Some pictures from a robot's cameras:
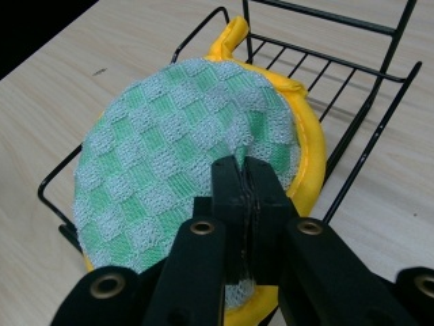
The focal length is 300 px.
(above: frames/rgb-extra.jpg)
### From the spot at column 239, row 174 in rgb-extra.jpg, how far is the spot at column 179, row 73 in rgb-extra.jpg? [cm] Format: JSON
{"estimate_cm": 6.9}

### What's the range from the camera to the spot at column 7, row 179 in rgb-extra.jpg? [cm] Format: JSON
{"estimate_cm": 25.7}

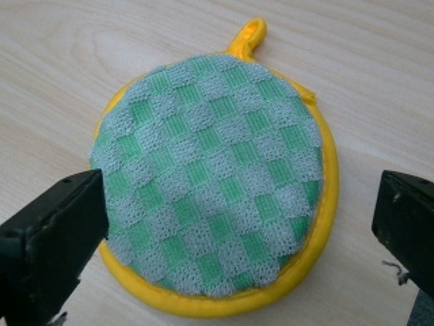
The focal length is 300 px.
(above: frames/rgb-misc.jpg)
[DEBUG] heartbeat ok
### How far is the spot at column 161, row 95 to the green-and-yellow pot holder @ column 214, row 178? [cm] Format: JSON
{"estimate_cm": 4.4}

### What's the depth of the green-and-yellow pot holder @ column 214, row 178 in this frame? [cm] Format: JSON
{"estimate_cm": 12.3}

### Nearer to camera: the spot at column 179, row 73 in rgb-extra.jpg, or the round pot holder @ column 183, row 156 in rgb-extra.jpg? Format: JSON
{"estimate": "round pot holder @ column 183, row 156 in rgb-extra.jpg"}

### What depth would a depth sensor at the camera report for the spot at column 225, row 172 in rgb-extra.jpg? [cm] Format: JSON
{"estimate_cm": 9.4}

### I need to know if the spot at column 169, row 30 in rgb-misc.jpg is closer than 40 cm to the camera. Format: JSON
{"estimate": true}

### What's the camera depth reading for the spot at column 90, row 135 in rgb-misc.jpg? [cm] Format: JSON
{"estimate_cm": 16.3}

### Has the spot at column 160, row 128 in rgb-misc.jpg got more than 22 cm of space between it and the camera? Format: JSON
{"estimate": false}

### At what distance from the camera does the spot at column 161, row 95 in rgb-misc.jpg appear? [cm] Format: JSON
{"estimate_cm": 13.1}

